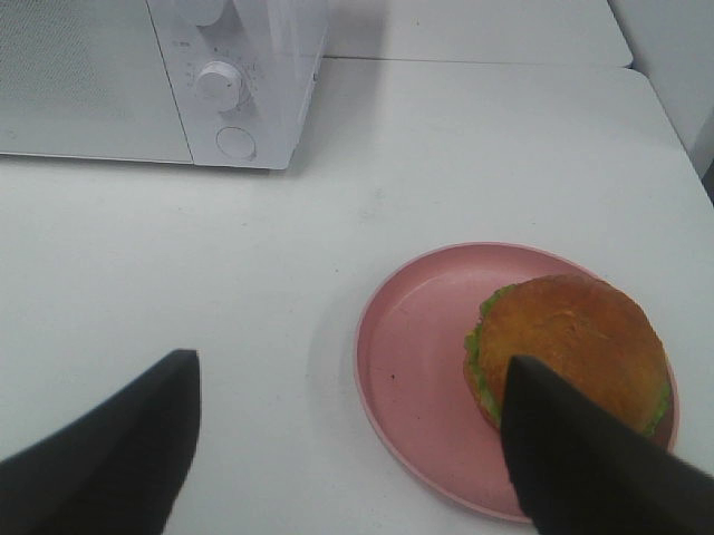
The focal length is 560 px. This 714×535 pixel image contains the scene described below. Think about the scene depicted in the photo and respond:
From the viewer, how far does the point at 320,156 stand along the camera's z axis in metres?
0.564

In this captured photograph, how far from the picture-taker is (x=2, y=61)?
1.532 feet

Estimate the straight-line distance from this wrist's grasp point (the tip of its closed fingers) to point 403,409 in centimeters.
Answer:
26.2

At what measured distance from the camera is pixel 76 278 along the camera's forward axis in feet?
1.503

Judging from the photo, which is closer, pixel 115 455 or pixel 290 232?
pixel 115 455

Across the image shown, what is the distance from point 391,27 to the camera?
0.743 meters

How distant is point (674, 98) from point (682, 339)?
313mm

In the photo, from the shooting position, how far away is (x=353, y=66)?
68.0cm

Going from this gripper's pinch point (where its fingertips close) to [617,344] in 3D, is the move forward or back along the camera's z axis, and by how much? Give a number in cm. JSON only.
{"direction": "forward", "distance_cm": 17.0}

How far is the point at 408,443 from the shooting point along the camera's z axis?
1.155 ft

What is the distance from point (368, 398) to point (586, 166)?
1.079 feet

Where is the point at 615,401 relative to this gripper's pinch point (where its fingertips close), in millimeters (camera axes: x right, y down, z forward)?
(127, 45, 158)

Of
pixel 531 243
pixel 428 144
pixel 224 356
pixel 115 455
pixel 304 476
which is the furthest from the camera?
pixel 428 144

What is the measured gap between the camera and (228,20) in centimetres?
42.7

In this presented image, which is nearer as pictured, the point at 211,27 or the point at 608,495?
the point at 608,495

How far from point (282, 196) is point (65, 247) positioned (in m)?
0.191

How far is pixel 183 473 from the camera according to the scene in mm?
107

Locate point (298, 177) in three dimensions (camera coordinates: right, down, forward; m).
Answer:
(-0.058, -0.068, 0.542)

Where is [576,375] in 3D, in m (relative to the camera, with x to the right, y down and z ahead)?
(0.110, 0.065, 0.283)

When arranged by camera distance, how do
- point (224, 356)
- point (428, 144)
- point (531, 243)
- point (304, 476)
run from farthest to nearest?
point (428, 144), point (531, 243), point (224, 356), point (304, 476)

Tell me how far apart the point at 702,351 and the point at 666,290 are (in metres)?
0.056

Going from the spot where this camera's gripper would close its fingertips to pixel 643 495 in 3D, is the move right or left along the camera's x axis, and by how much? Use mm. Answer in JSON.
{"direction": "right", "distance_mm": 38}

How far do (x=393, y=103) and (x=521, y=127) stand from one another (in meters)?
0.142

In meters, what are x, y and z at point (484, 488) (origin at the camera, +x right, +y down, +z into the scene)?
(0.075, 0.143, 0.332)

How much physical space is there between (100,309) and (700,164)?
1.885 feet

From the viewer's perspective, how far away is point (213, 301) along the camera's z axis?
1.433ft
